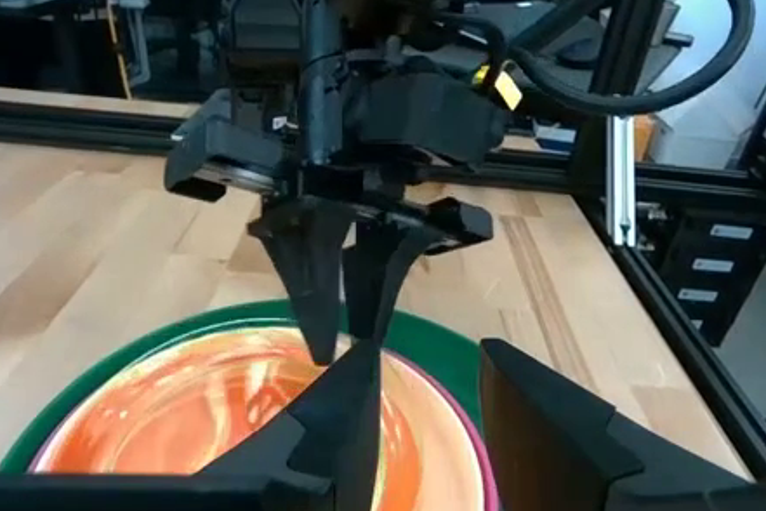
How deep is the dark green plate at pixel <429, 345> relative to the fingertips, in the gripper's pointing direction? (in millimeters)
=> 201 mm
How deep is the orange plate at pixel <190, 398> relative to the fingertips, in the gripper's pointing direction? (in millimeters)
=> 145 mm
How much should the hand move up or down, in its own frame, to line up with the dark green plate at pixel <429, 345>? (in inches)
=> down 4.1 in
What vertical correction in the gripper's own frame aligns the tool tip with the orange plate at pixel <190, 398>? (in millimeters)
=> down 105 mm
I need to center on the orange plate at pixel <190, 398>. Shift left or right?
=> left
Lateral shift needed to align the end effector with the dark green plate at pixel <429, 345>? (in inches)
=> right 0.9 in
